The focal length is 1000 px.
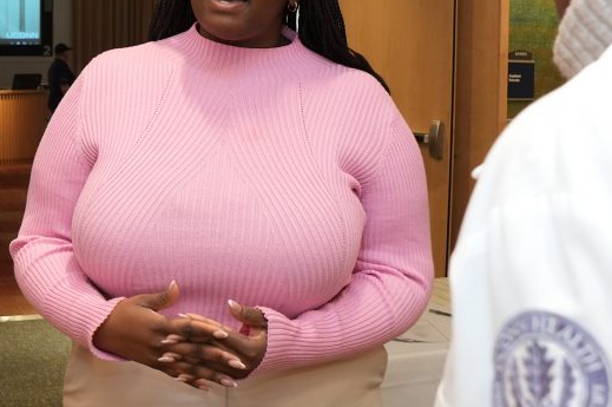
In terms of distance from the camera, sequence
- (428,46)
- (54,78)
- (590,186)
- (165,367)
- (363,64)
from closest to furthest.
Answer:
(590,186)
(165,367)
(363,64)
(428,46)
(54,78)

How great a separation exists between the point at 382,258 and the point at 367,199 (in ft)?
0.35

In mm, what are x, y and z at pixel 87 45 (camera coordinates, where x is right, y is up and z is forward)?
(-3230, 2344, 14538)

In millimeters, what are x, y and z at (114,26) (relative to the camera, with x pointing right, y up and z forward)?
(-2812, 2611, 14485)

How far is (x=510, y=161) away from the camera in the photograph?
726 mm

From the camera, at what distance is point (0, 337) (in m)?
4.78

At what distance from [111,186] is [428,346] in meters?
1.42

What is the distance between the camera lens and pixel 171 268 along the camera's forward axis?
1629mm

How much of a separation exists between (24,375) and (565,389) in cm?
389

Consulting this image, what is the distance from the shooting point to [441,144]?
4872mm

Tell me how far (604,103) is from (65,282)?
1.17 metres

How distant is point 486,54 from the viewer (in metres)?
4.76

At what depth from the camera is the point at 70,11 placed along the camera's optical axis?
14.5 metres

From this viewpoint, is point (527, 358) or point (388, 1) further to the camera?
point (388, 1)

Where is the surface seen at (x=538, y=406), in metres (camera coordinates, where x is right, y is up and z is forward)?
(0.15, -0.13, 0.68)

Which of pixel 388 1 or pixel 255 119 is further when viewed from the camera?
pixel 388 1

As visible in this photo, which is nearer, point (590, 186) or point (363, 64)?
point (590, 186)

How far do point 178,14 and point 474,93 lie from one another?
3.07m

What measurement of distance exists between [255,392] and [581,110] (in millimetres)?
1079

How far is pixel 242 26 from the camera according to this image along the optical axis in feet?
6.00

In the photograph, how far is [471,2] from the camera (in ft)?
15.8

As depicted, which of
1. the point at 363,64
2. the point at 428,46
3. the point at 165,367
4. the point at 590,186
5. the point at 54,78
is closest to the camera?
the point at 590,186

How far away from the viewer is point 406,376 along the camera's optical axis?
2.74 metres
